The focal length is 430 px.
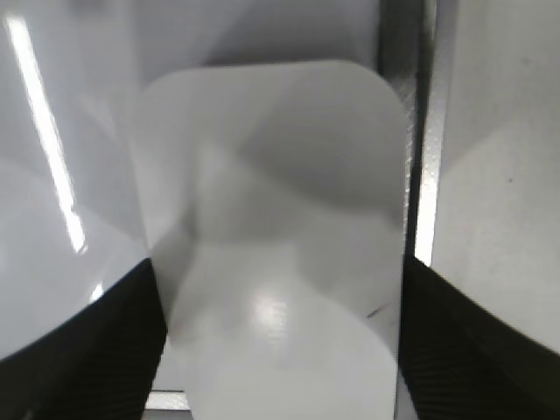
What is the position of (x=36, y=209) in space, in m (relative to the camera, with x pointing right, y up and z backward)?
(-0.084, -0.005, -0.148)

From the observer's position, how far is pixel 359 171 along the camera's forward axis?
0.09m

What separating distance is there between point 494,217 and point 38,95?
0.15 metres

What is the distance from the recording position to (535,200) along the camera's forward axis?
0.14 m

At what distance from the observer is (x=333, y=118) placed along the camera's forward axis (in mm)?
89

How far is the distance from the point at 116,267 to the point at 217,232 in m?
0.08

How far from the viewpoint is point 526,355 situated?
0.07m

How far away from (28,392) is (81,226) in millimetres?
96

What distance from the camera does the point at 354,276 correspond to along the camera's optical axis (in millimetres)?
101

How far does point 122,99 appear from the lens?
0.13 m

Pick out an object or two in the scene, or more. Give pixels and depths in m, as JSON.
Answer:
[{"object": "eraser", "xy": [271, 236], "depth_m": 0.099}]

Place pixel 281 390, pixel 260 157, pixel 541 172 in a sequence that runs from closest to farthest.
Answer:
pixel 260 157 < pixel 281 390 < pixel 541 172

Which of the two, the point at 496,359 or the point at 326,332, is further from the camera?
the point at 326,332

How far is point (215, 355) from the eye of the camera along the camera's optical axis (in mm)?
112

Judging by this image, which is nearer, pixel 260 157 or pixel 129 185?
pixel 260 157

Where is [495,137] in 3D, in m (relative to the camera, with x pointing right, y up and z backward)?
(0.066, 0.017, -0.133)

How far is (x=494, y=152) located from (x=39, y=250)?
0.522ft

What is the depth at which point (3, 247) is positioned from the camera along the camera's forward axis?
157mm
